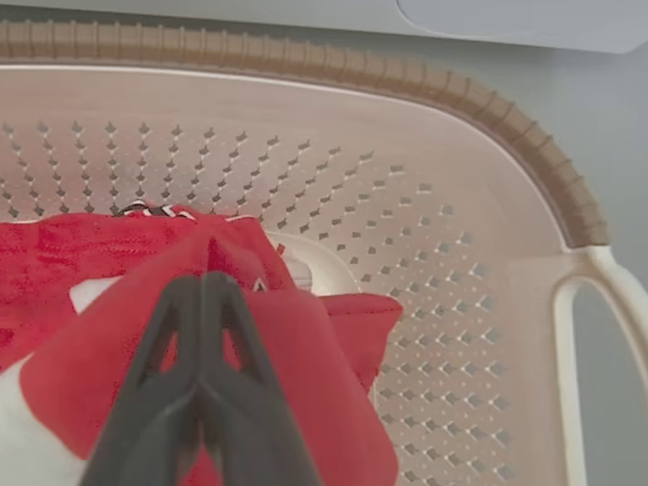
Q: camera to the point at column 48, row 156 distance pls
Measure in inches. Number only.
A: 9
Q: Compute the depth of the point at column 210, row 71 in camera coordinates. Measure in inches. Number only.
A: 8
Q: The point at column 530, row 179 is how far from the camera? Measure in inches. Number only.
A: 9
Q: How far is the point at column 345, row 128 located from the point at column 84, row 135? Measure in inches. Number only.
A: 4
Q: Where along the depth axis is the point at column 462, row 163, counting from the camera? Measure in inches. Number only.
A: 10
Q: Checking: how far is the point at column 586, row 123 from my camera right now? Measure in inches. Number only.
A: 16
Q: What's the camera's distance to the point at column 345, row 128? Measure in inches. Number only.
A: 9
